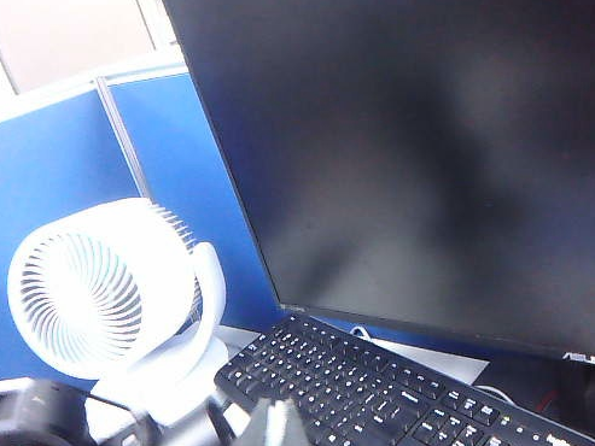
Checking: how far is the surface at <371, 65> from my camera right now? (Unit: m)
0.379 m
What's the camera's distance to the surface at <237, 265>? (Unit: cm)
82.9 cm
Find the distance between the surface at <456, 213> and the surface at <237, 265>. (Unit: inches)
18.8 in
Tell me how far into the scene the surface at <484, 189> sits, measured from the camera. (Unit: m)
0.381 m
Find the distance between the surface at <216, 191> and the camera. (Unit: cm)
77.2 cm
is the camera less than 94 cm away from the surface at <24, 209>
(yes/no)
Yes
